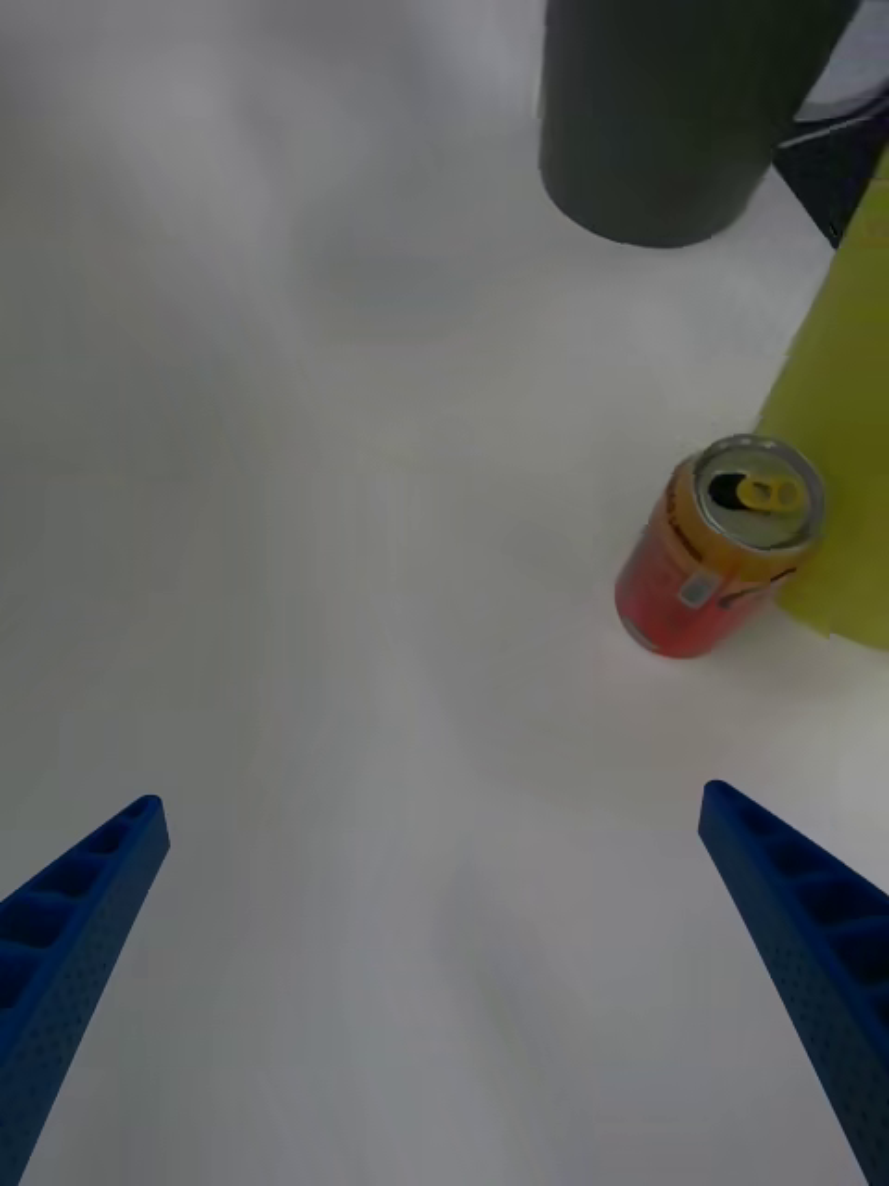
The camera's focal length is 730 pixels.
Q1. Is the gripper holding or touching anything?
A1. No, the gripper is open and isn't holding or touching anything.

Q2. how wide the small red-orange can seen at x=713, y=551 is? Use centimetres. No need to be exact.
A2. I'd estimate 6 centimeters.

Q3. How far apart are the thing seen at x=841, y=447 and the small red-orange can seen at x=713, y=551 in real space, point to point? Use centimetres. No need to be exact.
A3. It's about 8 centimeters.

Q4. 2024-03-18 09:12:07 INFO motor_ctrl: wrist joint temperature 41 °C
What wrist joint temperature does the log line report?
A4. The log line reports a wrist joint temperature of 41 °C.

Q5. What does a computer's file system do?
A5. A file system organises how files are stored on a drive and found again.

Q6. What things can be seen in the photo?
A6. Drink can, dark gray container, yellow-green object, blue gripper fingers, white surface

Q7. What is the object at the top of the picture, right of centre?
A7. It is a dark gray container with a rounded base.

